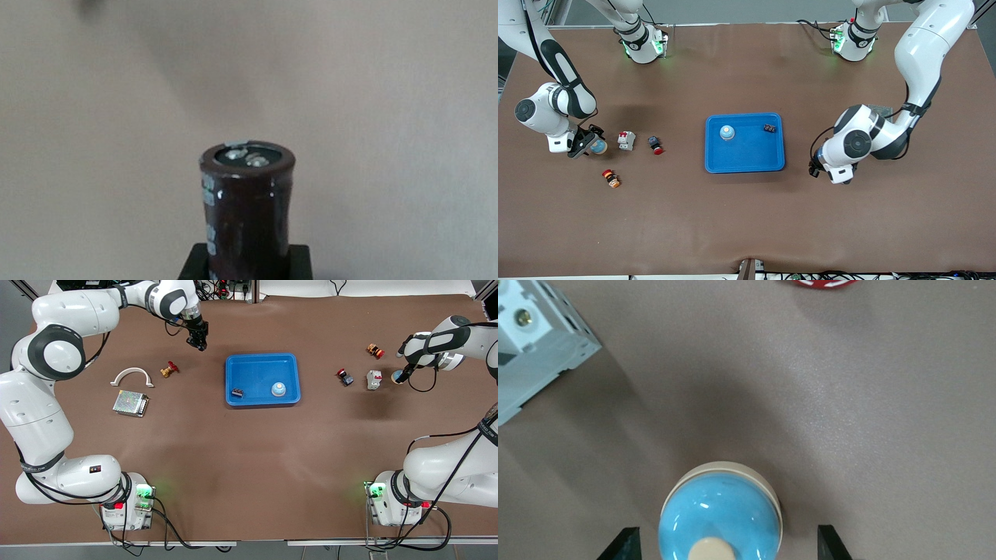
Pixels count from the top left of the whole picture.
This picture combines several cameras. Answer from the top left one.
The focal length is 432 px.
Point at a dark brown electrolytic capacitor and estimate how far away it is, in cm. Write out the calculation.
Pixel: (247, 227)
Edges: (206, 246), (288, 246)
Apparent size = 288 − 206 = 82 px
True size ≈ 2.5 cm
Distance from the camera = focal length × true size / apparent size = 432 × 2.5 / 82 = 13.2 cm
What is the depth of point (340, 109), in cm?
24.6
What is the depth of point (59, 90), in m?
0.260
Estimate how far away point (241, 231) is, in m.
0.125
